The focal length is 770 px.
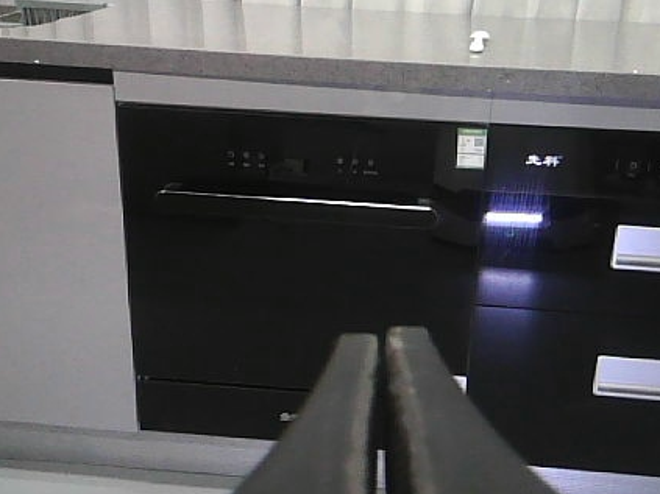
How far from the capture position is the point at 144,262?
132.0 centimetres

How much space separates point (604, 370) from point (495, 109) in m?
0.487

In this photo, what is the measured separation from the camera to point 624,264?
1.216m

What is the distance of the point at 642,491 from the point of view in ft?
4.569

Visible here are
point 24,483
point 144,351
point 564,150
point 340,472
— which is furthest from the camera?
point 24,483

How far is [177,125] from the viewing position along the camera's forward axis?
1219 mm

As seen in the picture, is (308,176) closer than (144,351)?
Yes

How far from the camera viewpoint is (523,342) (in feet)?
4.256

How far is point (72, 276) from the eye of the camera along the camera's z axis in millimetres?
1348

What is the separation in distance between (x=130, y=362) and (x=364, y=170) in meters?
0.548

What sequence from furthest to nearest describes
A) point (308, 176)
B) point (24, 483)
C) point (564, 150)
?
1. point (24, 483)
2. point (308, 176)
3. point (564, 150)

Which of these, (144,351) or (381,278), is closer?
(381,278)

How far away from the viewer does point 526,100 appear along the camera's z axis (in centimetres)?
112.8

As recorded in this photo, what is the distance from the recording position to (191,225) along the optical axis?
1.281m

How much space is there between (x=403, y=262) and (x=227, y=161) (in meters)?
0.326

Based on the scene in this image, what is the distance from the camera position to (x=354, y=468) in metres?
0.082

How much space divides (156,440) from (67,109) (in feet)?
2.051

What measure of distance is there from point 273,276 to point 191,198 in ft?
0.612

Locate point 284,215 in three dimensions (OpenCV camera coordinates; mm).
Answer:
(-73, -50, 1246)

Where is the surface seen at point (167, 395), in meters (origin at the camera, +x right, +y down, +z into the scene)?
(-0.286, 0.261, 1.429)

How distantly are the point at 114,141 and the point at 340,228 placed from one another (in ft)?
1.250

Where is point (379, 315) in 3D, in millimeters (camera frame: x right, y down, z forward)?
(83, 115, 1310)

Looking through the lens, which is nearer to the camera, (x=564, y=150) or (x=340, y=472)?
(x=340, y=472)
